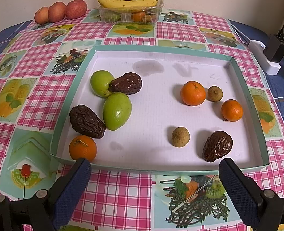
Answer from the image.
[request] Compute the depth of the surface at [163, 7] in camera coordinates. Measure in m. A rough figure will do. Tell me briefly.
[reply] 0.49 m from the camera.
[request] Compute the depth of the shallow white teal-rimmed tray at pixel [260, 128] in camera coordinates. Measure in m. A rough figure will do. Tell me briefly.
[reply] 0.20 m from the camera.
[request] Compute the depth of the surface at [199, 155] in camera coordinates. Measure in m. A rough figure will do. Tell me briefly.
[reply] 0.21 m from the camera.
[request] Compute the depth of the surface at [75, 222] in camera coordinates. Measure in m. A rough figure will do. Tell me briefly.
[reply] 0.15 m from the camera.
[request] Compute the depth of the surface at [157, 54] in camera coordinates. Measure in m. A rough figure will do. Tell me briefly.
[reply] 0.31 m from the camera.
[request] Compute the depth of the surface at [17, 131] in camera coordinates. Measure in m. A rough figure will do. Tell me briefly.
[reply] 0.23 m from the camera.
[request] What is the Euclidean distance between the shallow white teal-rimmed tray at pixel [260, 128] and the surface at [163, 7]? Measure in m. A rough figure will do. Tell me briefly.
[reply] My estimate is 0.51 m.
